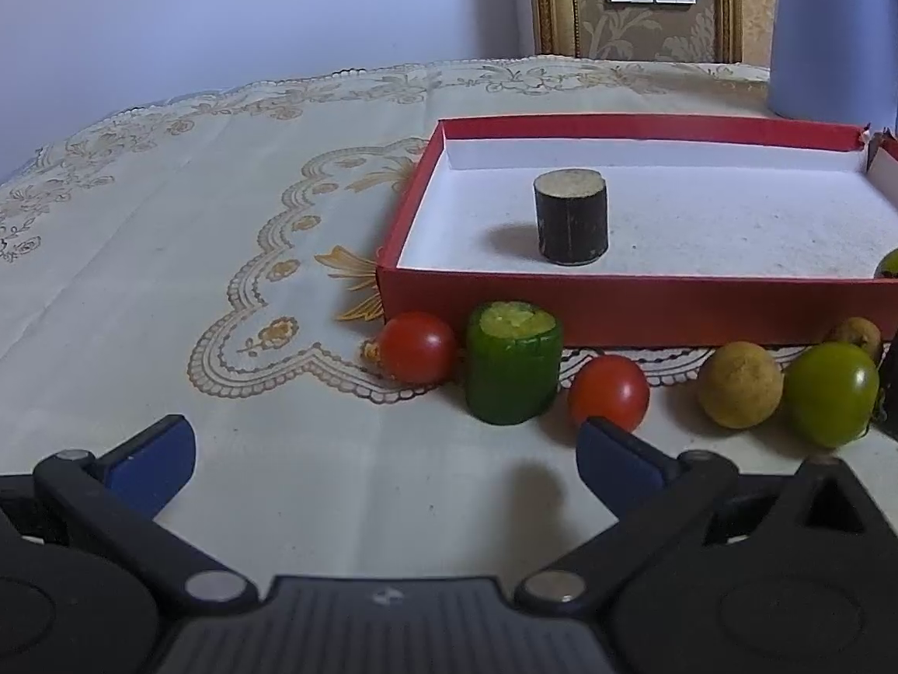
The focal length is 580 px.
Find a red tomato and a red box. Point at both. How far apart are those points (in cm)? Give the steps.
Red tomato: at (419, 347), depth: about 19.6 cm
Red box: at (697, 308), depth: about 18.8 cm
Offset in the image plane: about 10.2 cm
Depth offset = 19.6 - 18.8 = 0.8 cm
Straight-line distance = sqrt(offset in the image plane^2 + depth offset^2) = sqrt(10.2^2 + 0.8^2) = 10.2 cm
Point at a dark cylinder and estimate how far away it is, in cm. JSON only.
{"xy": [570, 216], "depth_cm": 24.4}
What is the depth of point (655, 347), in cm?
20.3
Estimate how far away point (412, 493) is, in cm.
16.4
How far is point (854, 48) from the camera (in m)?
0.335
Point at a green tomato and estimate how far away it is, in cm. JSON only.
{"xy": [832, 395], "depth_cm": 13.6}
